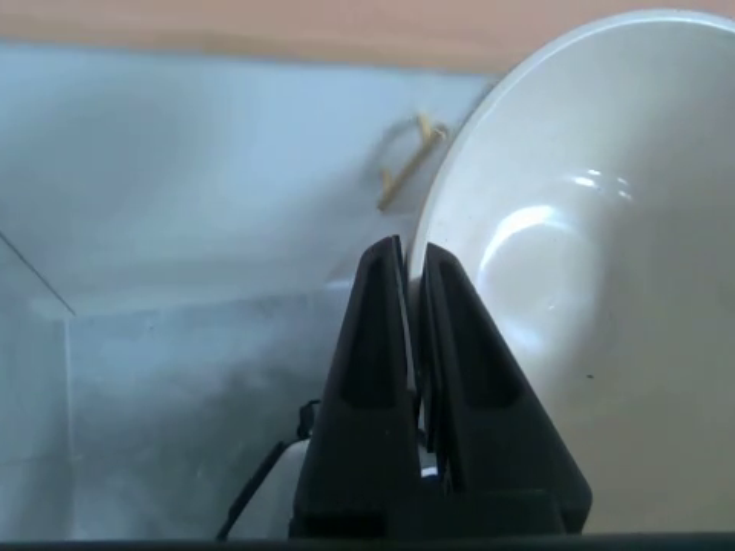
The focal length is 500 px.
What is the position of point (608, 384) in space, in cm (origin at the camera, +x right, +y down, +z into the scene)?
(8.2, 3.7, 16.6)

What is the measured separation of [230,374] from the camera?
927 millimetres

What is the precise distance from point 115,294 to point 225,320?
0.860ft

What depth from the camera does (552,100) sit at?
13.5cm

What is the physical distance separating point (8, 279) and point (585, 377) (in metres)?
0.613

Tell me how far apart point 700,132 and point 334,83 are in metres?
0.229

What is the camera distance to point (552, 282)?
16.6 cm

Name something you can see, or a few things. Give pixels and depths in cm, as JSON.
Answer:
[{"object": "bowl", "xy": [650, 276], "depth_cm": 16.7}]

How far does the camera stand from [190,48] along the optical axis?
0.265 metres

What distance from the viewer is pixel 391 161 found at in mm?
462

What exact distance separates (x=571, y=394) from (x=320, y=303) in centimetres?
87.8

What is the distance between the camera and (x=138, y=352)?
0.879m

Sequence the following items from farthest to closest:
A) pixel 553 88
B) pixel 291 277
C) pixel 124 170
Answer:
1. pixel 291 277
2. pixel 124 170
3. pixel 553 88

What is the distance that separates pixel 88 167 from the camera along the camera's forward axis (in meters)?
0.363

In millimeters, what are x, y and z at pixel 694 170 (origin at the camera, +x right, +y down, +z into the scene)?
(102, -33, 153)

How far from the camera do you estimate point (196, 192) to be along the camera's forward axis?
443 millimetres

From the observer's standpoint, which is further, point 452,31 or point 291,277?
point 291,277

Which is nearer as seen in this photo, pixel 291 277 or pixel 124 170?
pixel 124 170
